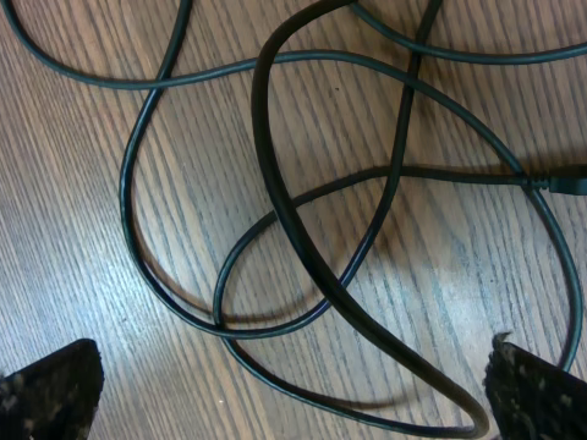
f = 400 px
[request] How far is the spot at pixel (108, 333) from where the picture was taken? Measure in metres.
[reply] Looks like 0.22 metres.
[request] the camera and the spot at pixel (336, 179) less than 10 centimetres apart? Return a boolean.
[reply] false
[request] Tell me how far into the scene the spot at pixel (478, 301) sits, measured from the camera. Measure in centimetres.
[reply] The depth is 19 centimetres.
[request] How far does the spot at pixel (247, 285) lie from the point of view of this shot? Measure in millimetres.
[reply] The depth is 205 millimetres.
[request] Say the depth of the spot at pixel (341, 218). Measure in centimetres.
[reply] Its depth is about 19 centimetres.
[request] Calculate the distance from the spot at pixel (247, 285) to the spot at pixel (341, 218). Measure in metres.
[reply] It comes to 0.06 metres.
